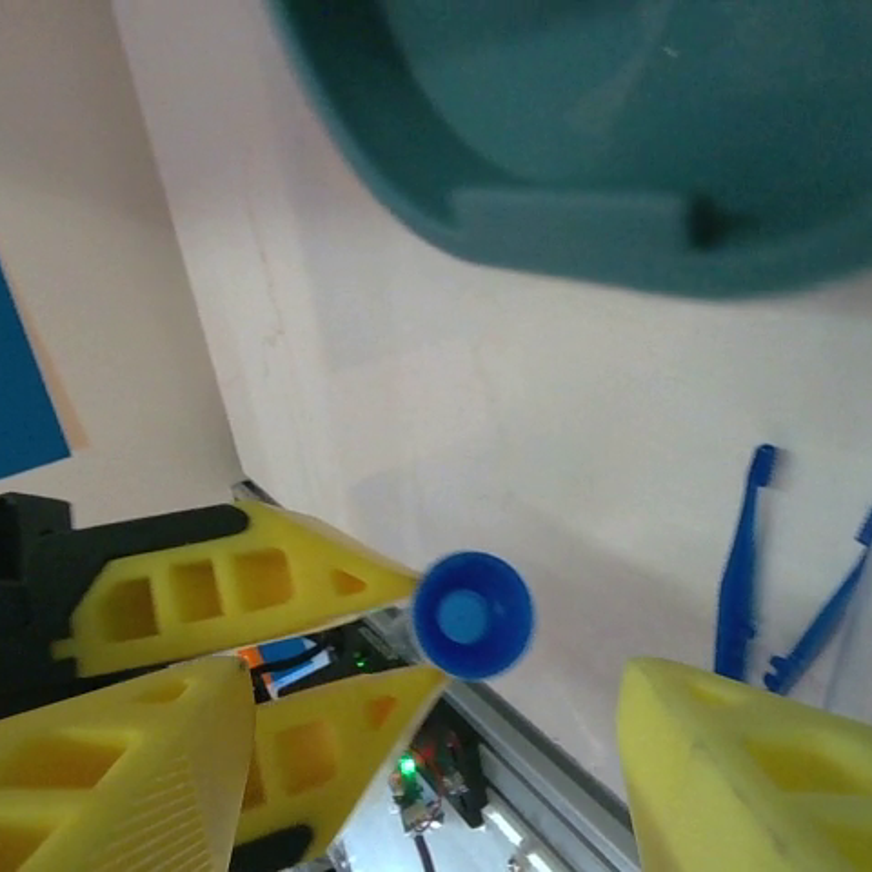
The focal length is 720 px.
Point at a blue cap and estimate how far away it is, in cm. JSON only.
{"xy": [473, 616], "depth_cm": 10.3}
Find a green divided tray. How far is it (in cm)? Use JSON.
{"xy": [691, 146], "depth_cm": 14.7}
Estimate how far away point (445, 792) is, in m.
0.405
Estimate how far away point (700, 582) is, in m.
0.187
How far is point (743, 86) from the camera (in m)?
0.134
